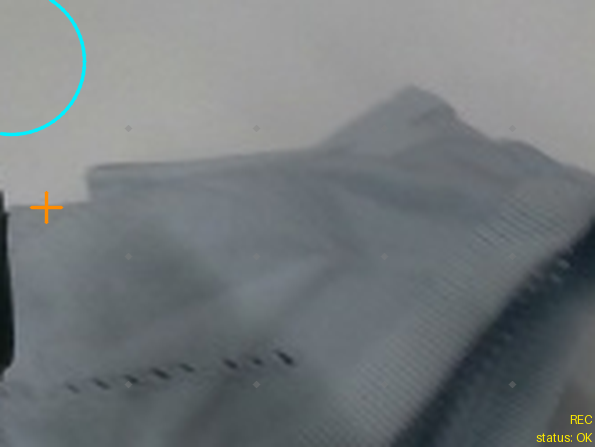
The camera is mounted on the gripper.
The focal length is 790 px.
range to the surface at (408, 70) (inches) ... 9.1
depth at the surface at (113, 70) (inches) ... 9.3
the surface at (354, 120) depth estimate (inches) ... 8.7
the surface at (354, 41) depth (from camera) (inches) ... 9.3
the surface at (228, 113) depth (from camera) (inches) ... 8.9
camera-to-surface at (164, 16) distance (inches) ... 9.7
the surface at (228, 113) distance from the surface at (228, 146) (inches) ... 0.4
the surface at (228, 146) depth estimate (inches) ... 8.7
